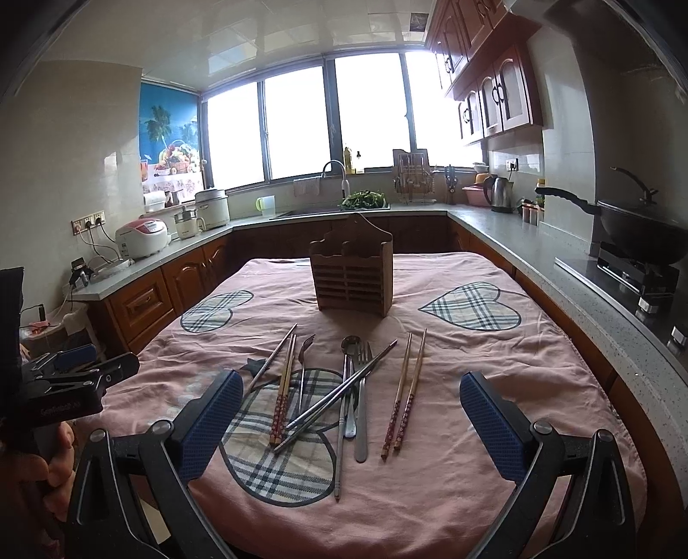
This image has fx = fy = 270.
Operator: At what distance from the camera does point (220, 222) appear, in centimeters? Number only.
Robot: 177.3
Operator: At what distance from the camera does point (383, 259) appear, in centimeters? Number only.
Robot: 45.2
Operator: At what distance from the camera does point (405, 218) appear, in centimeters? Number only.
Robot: 150.8
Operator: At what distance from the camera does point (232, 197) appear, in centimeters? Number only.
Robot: 219.5
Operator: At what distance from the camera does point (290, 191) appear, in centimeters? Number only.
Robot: 206.9
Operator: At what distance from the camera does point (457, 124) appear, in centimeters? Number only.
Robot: 167.0
